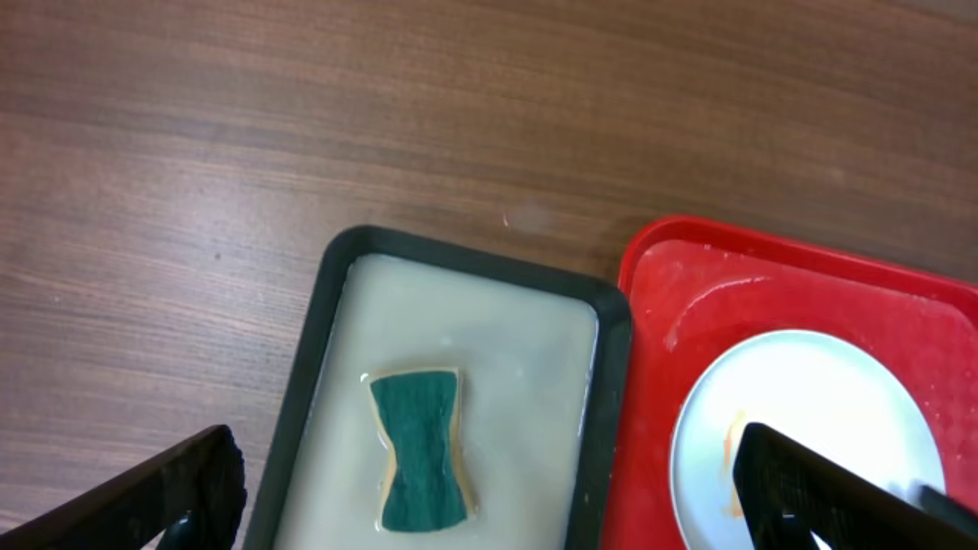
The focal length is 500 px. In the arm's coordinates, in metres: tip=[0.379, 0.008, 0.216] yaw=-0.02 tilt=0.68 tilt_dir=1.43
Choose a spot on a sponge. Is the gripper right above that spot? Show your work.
Sponge: at (425, 495)
Going straight down, the gripper lands at: (452, 406)
Gap right in the picture: about -0.015 m
Gap up in the picture: about -0.048 m
Picture right, in the arm's axes = (cos(yaw), sin(yaw)) = (cos(-0.02), sin(-0.02)) = (1.000, -0.020)
Picture up, in the arm's axes = (-sin(yaw), cos(yaw)) = (0.020, 1.000)
Move = gap right * picture right + gap up * picture up = -0.015 * (1.000, -0.020) + (-0.048) * (0.020, 1.000) = (-0.016, -0.048) m
New position = tip + move = (0.379, 0.008) + (-0.016, -0.048) = (0.363, -0.040) m
Distance to move = sqrt((-0.016)^2 + (-0.048)^2) = 0.051 m
Lined up (within 0.02 m)? 0.051 >= 0.02, so no
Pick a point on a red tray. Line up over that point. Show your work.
Red tray: at (722, 283)
Going straight down, the gripper lands at: (452, 406)
Gap right in the picture: about 0.188 m
Gap up in the picture: about 0.084 m
Picture right, in the arm's axes = (cos(yaw), sin(yaw)) = (cos(-0.02), sin(-0.02)) = (1.000, -0.020)
Picture up, in the arm's axes = (-sin(yaw), cos(yaw)) = (0.020, 1.000)
Move = gap right * picture right + gap up * picture up = 0.188 * (1.000, -0.020) + 0.084 * (0.020, 1.000) = (0.190, 0.080) m
New position = tip + move = (0.379, 0.008) + (0.190, 0.080) = (0.569, 0.088) m
Distance to move = sqrt(0.190^2 + 0.080^2) = 0.206 m
Lined up before the move (within 0.02 m)? 0.206 >= 0.02, so no
